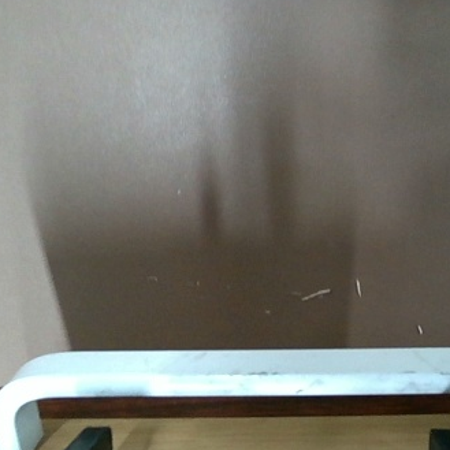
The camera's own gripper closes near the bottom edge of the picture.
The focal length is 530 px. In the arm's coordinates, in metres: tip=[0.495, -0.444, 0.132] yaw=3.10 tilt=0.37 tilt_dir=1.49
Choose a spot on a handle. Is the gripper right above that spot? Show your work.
Handle: pixel (287, 375)
Where the gripper would land: (270, 442)
Error right in the image ≈ 0.007 m
Error up in the image ≈ 0.028 m
Image right, in the arm's axes = (cos(yaw), sin(yaw)) = (cos(3.10), sin(3.10)) = (-0.999, 0.042)
Image up, in the arm's axes = (-sin(yaw), cos(yaw)) = (-0.042, -0.999)
Move = error right × image right + error up × image up = 0.007 × (-0.999, 0.042) + 0.028 × (-0.042, -0.999) = (-0.008, -0.028) m
New position = tip + move = (0.495, -0.444) + (-0.008, -0.028) = (0.487, -0.472) m
Length of the move = √((-0.008)² + (-0.028)²) = 0.029 m
Lined up (within 0.02 m)? 0.029 ≥ 0.02, so no
